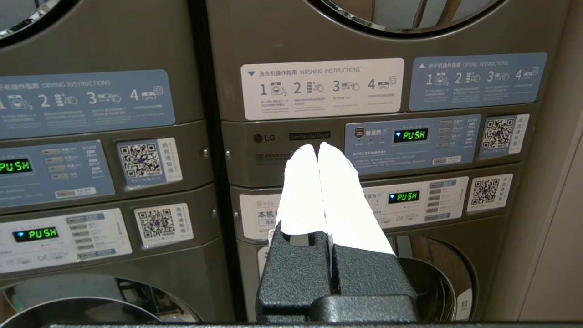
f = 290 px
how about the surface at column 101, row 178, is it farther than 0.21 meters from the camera Yep
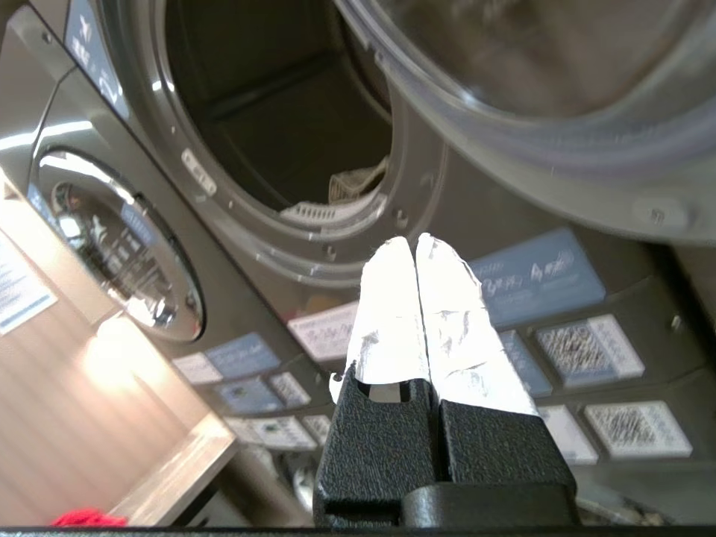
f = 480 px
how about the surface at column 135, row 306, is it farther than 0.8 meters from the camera Yep
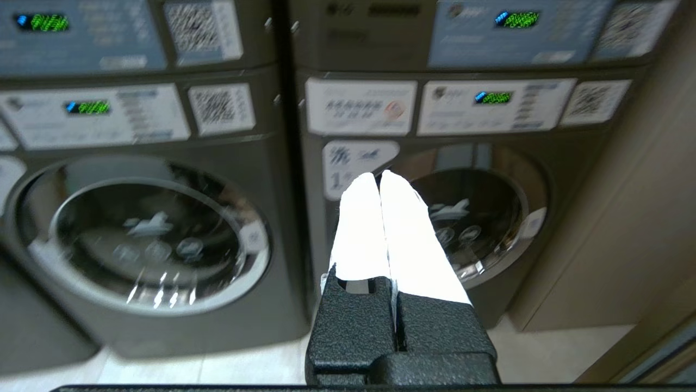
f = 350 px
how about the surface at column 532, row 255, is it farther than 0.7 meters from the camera Yep
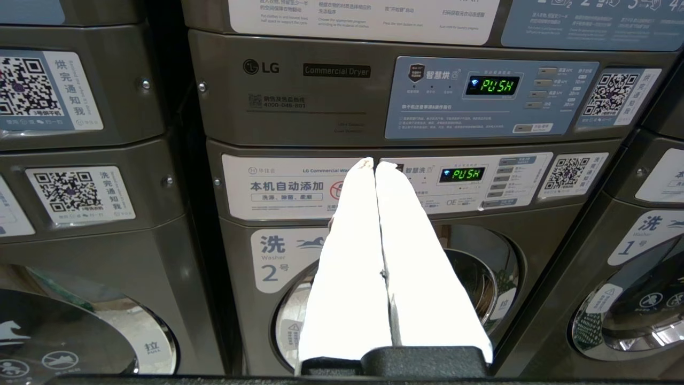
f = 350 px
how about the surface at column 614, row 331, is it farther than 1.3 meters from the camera Nope
